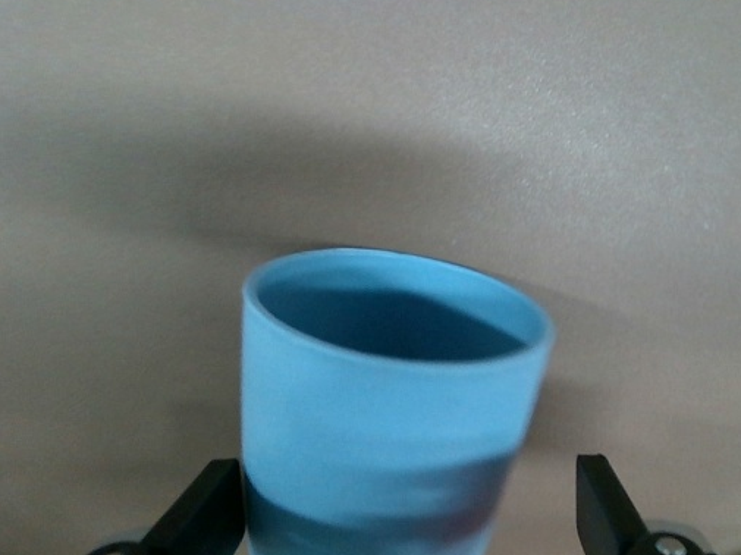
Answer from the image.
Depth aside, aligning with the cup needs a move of 0.1 centimetres left and 4.4 centimetres up.
